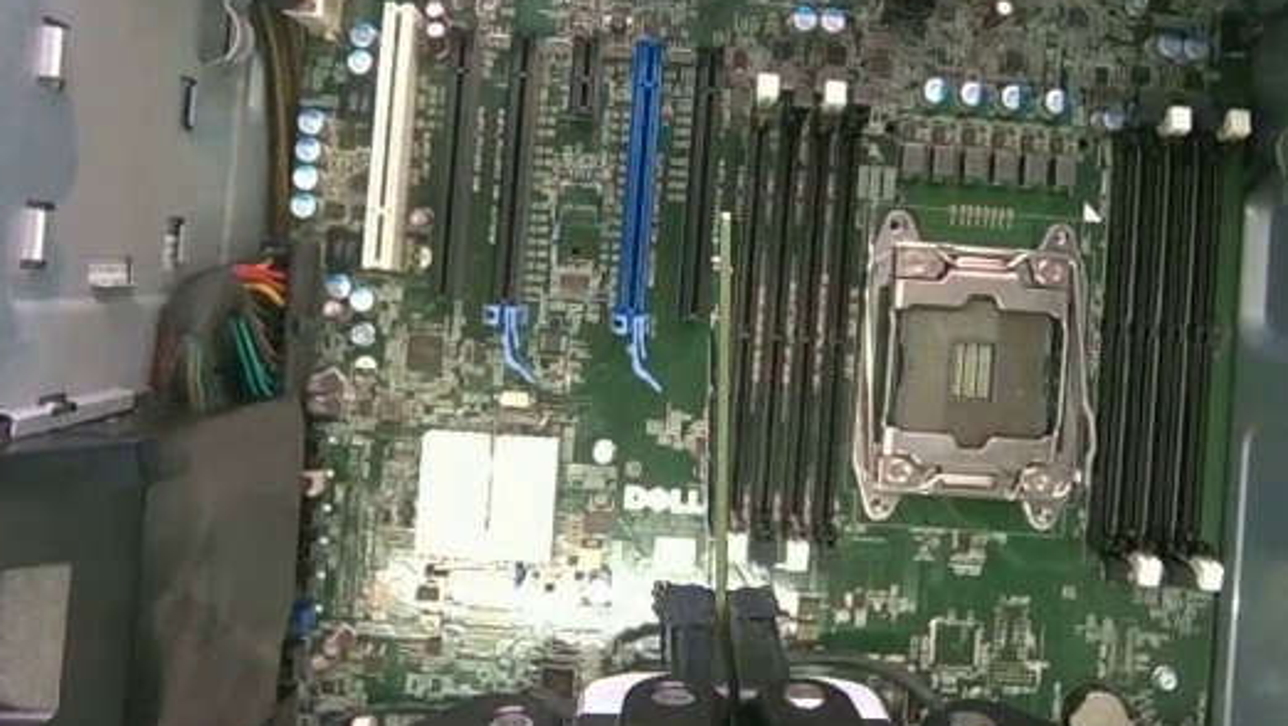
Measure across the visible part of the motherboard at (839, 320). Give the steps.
True span ≈ 30.4 cm
Edges: (328, 294), (1230, 340)
Span in the image = √((1230 − 328)² + (340 − 294)²) = 903 px
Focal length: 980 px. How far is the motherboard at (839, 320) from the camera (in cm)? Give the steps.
Distance = focal length × true span ÷ span in the image = 980 × 30.4 ÷ 903 = 33.0 cm
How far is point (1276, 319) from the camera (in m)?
0.32
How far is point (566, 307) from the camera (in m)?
0.33
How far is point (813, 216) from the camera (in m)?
0.33
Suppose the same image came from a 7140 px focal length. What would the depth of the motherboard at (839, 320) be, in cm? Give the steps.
Distance = focal length × true span ÷ span in the image = 7140 × 30.4 ÷ 903 = 240.4 cm
